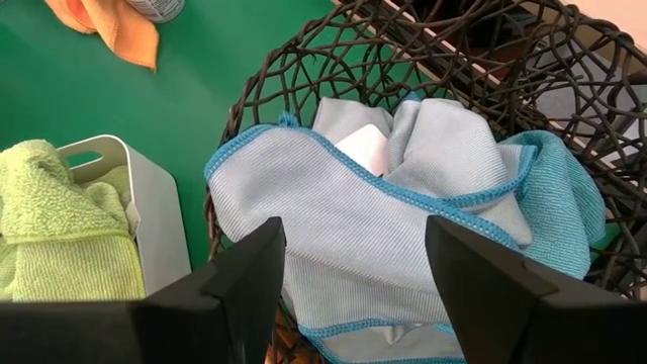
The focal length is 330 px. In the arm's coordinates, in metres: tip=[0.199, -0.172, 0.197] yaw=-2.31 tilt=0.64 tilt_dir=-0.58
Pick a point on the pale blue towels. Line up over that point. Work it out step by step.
Pale blue towels: at (384, 217)
Where the gripper would land: (357, 249)
Gap right in the picture ≈ 0.013 m
Gap up in the picture ≈ 0.015 m
Picture right, in the arm's axes = (cos(yaw), sin(yaw)) = (cos(-2.31), sin(-2.31)) = (-0.674, -0.739)
Picture up, in the arm's axes = (-sin(yaw), cos(yaw)) = (0.739, -0.674)
Move = gap right × picture right + gap up × picture up = 0.013 × (-0.674, -0.739) + 0.015 × (0.739, -0.674) = (0.002, -0.020) m
Goal = tip + move = (0.199, -0.172) + (0.002, -0.020) = (0.201, -0.192) m
Length of the move = √(0.002² + (-0.020)²) = 0.02010 m
Lined up already (within 0.02 m)? 0.02010 ≥ 0.02, so no
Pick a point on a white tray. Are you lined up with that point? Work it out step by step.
White tray: at (151, 197)
Where the gripper would land: (357, 249)
Gap right in the picture ≈ -0.170 m
Gap up in the picture ≈ 0.049 m
Picture right, in the arm's axes = (cos(yaw), sin(yaw)) = (cos(-2.31), sin(-2.31)) = (-0.674, -0.739)
Picture up, in the arm's axes = (-sin(yaw), cos(yaw)) = (0.739, -0.674)
Move = gap right × picture right + gap up × picture up = -0.170 × (-0.674, -0.739) + 0.049 × (0.739, -0.674) = (0.151, 0.093) m
Goal = tip + move = (0.199, -0.172) + (0.151, 0.093) = (0.350, -0.079) m
Length of the move = √(0.151² + 0.093²) = 0.177 m
Lined up (within 0.02 m)? 0.177 ≥ 0.02, so no
